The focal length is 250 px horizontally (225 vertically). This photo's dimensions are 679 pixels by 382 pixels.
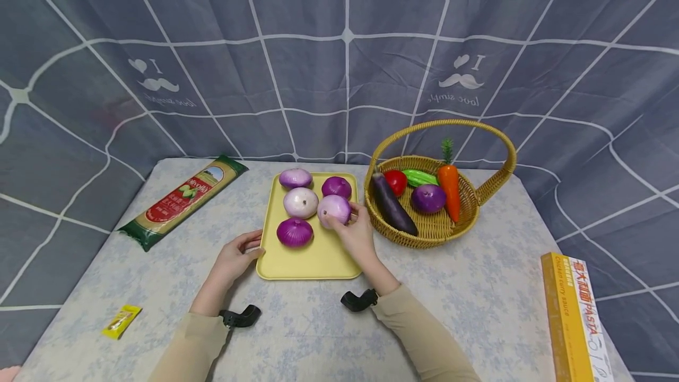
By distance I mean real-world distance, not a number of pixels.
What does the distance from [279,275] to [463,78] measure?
573mm

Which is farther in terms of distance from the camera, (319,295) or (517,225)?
(517,225)

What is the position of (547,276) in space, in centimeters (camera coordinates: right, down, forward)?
(41.8, 19.5, 51.2)

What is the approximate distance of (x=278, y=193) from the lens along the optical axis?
2.040 feet

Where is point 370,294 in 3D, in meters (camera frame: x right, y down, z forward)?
(0.049, 0.201, 0.437)

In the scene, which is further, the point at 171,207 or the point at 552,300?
the point at 171,207

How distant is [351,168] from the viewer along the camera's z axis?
69.7 centimetres

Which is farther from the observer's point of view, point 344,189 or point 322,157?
point 322,157

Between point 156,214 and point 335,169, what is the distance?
43.4 cm

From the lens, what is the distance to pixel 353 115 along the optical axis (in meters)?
0.58

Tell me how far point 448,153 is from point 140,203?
0.74 meters

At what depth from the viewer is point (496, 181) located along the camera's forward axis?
1.598 feet

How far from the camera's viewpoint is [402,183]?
60.6cm

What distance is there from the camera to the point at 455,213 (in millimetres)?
587

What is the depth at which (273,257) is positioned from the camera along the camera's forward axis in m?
0.52

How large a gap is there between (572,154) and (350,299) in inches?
24.98

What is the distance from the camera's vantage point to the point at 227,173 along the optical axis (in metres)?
0.64

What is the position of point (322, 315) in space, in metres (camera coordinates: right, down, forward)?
(-0.038, 0.259, 0.466)

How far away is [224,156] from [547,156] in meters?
0.84

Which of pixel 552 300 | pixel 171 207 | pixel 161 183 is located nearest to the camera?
pixel 552 300

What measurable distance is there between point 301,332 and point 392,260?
229 mm

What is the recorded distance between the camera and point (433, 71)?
1.562 ft

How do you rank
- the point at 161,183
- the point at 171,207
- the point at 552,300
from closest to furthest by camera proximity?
the point at 552,300, the point at 171,207, the point at 161,183
